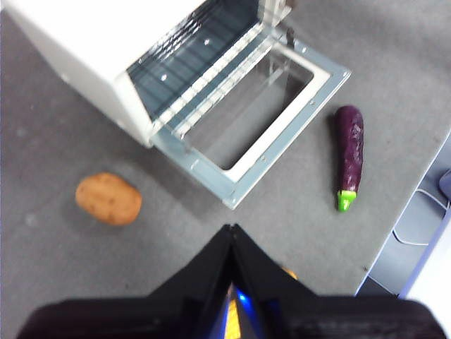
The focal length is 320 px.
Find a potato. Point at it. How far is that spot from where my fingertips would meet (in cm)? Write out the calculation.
Where the fingertips would meet: pixel (233, 246), depth ≈ 12.3 cm
Potato: pixel (109, 200), depth ≈ 43.2 cm
Ahead = object depth − fingertip depth = 43.2 − 12.3 = 30.9 cm
Right of the fingertips ≈ -16.4 cm
Down from the fingertips ≈ 1.1 cm
Total distance = √(ahead² + right² + down²) = √(30.9² + (-16.4)² + 1.1²) = 35.0 cm
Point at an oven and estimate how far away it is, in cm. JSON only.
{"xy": [141, 49], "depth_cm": 32.6}
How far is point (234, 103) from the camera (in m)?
0.54
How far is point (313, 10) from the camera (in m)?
0.60
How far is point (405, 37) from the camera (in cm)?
58.5
